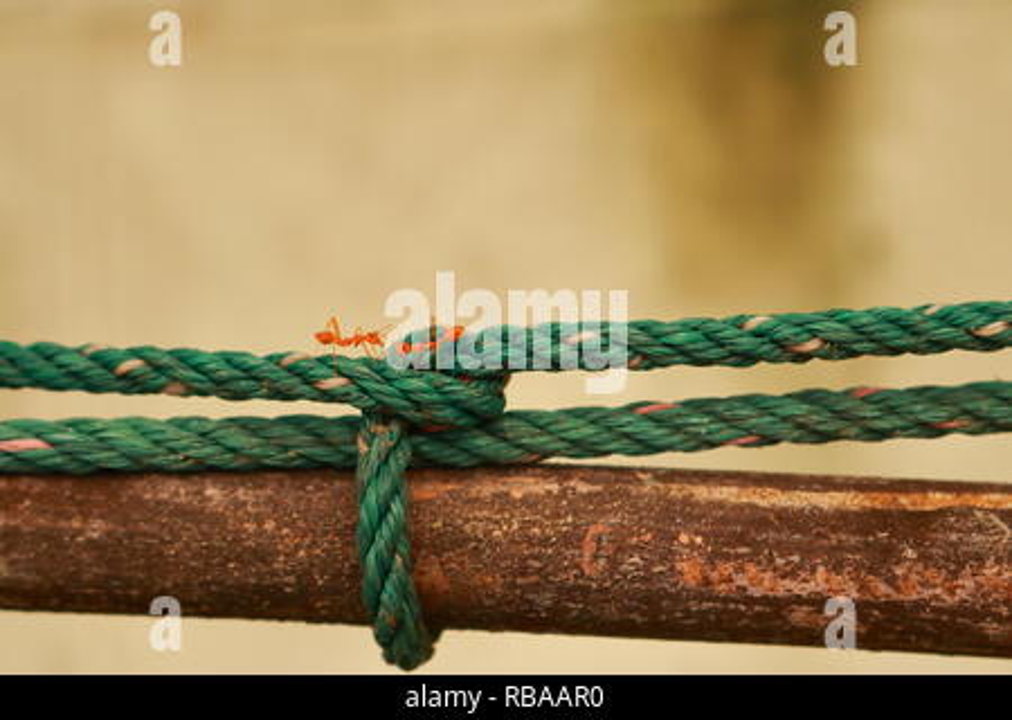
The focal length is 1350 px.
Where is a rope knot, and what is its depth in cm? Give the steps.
Position in the image: (390, 487)
Edges: (383, 655), (419, 372)
Apparent size = √((419 − 383)² + (655 − 372)²) = 285 px
Real size ≈ 3.5 cm
Distance from the camera = focal length × real size / apparent size = 1350 × 3.5 / 285 = 16.6 cm
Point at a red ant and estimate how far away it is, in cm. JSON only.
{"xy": [351, 338], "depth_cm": 18.1}
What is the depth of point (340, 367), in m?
0.168
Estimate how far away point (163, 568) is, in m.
0.167
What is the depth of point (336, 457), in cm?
17.0
